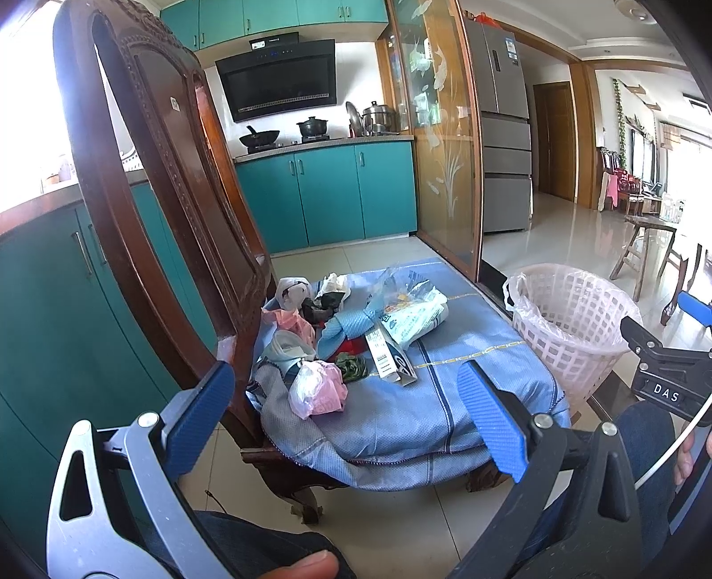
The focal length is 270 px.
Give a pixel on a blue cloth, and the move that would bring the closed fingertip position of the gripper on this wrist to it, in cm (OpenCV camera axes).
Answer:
(400, 414), offset (6.5, 11.3, 15.9)

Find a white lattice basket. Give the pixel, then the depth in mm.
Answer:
(569, 321), 464 mm

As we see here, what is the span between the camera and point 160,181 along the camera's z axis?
0.778ft

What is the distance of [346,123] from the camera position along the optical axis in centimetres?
202.1

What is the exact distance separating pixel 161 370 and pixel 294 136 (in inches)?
79.87

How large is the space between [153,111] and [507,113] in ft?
7.499

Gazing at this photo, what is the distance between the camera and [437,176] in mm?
1551

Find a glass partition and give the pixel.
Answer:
[440, 147]

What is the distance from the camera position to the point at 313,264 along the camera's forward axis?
1810 millimetres

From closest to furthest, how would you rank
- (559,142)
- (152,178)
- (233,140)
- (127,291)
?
(127,291)
(152,178)
(233,140)
(559,142)

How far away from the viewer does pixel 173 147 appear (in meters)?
0.256

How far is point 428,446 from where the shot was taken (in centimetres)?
26.4

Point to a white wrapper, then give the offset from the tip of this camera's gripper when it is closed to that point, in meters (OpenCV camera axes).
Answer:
(413, 319), offset (0.092, 0.008, 0.226)

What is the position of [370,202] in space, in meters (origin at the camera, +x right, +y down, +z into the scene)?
(0.189, -0.611, 1.914)

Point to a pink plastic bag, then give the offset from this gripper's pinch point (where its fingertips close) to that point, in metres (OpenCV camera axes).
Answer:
(318, 390), offset (-0.027, 0.072, 0.140)

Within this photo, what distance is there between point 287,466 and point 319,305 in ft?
0.870

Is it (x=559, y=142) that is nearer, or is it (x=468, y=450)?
(x=468, y=450)

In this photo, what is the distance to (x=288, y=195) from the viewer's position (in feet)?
5.922

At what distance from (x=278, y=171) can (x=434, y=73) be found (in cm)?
120.9

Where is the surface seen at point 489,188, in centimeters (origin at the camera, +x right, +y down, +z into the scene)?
(111.7, -76.3, 180.9)

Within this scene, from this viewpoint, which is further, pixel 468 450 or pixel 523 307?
pixel 523 307

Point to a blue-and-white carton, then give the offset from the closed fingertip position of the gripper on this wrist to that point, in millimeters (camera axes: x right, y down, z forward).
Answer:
(389,356), offset (56, 51, 200)

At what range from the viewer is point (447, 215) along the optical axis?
1.555 meters
